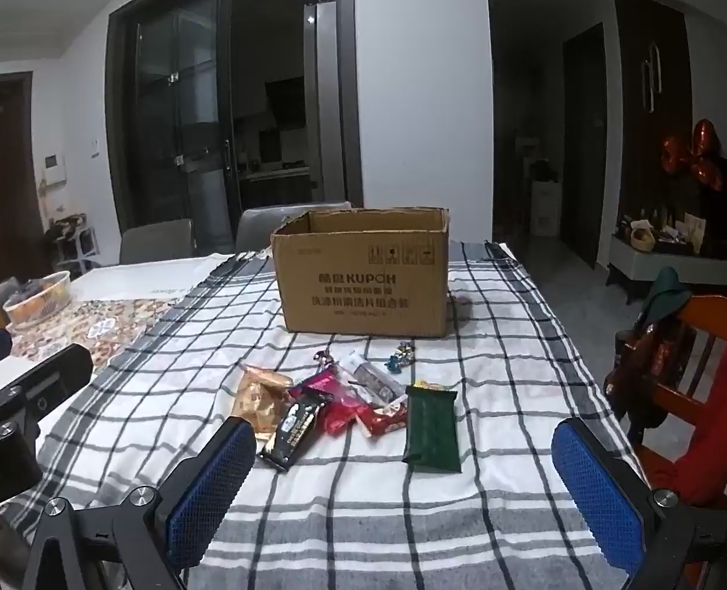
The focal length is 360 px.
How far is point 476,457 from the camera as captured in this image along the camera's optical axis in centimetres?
28.7

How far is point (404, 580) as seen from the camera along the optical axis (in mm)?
190

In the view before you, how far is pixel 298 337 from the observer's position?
1.703 feet

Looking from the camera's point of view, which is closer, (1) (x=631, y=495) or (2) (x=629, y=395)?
(1) (x=631, y=495)

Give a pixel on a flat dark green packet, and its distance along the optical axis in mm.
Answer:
(431,427), 308 mm

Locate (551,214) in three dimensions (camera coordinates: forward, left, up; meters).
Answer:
(3.273, -1.890, 0.845)

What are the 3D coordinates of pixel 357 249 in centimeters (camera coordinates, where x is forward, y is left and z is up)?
(44.9, 0.8, 5.6)

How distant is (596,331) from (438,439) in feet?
6.093

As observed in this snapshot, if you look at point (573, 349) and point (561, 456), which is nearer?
point (561, 456)

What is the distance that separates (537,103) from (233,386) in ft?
13.158

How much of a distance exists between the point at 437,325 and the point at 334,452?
0.227m

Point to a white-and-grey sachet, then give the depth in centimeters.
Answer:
(372,375), 39.7 centimeters

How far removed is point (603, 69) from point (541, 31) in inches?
44.88

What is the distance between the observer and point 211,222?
6.275ft

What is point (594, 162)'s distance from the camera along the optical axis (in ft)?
7.817

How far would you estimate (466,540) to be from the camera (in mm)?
212

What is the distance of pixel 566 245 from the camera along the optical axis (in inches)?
123.52

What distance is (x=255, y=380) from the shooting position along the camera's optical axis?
369 millimetres
